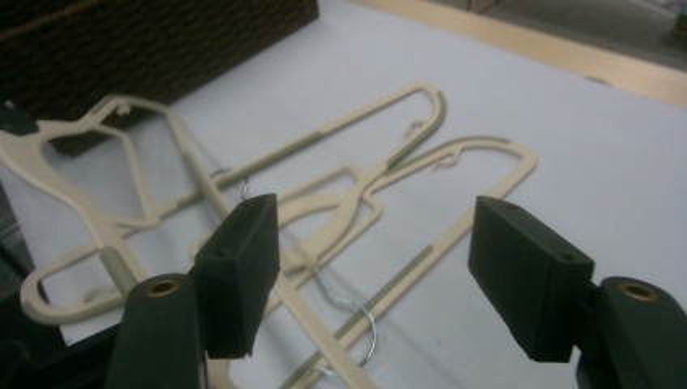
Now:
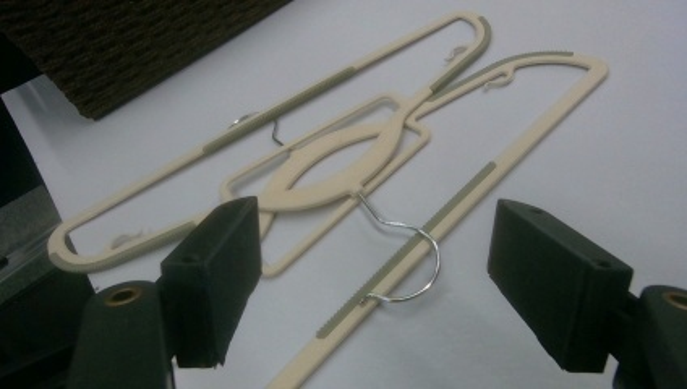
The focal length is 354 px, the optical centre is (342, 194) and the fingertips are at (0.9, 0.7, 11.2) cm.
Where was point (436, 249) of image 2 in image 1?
[373, 327]
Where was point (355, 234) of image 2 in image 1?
[307, 306]
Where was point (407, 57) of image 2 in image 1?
[370, 126]
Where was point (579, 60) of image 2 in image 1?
[515, 149]
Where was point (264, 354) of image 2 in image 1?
out of view
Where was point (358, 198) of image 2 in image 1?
[313, 271]
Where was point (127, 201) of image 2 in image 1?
[100, 252]
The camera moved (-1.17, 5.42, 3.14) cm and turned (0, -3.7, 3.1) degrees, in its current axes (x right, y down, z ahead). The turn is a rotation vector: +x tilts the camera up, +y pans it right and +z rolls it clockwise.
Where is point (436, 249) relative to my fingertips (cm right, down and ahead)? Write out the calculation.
Same point in image 1: (373, 327)
Lens distortion: small
With the camera's turn undone = (373, 327) rotated by (0, 3.7, -3.1) degrees = (403, 326)
Parallax in y = 326 - 249 = 77 px
Pixels from centre = 326 - 194 = 132 px
Depth = (focal length * move down - pixels from centre * move ahead) / parallax = (354 * 5.42 - 132 * 3.14) / 77 = (1918.68 - 414.48) / 77 = 1504.2 / 77 = 19.5 cm
Right of the camera = (x - centre x) * depth / focal length = (436 - 342) * 19.5 / 354 = 5.2 cm
Down from the camera = (y - centre y) * depth / focal length = (249 - 194) * 19.5 / 354 = 3.0 cm
Offset = (right, down, depth) - fingertips = (5.2, 3.0, 19.5) - (0.9, 0.7, 11.2) = (4.3, 2.3, 8.3) cm
If I closed now, would that point be between the fingertips? no
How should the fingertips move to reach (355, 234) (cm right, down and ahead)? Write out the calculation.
Same point in image 1: (307, 306)
Lens distortion: small
With the camera's turn undone = (307, 306) rotated by (0, 3.7, -3.1) degrees = (336, 307)
Parallax in y = 307 - 234 = 73 px
Pixels from centre = 307 - 194 = 113 px
Depth = (focal length * move down - pixels from centre * move ahead) / parallax = (354 * 5.42 - 113 * 3.14) / 73 = (1918.68 - 354.82) / 73 = 1563.86 / 73 = 21.4 cm
Right of the camera = (x - centre x) * depth / focal length = (355 - 342) * 21.4 / 354 = 0.8 cm
Down from the camera = (y - centre y) * depth / focal length = (234 - 194) * 21.4 / 354 = 2.4 cm
Offset = (right, down, depth) - fingertips = (0.8, 2.4, 21.4) - (0.9, 0.7, 11.2) = (-0.1, 1.7, 10.2) cm
If I closed now, would that point be between the fingertips? no
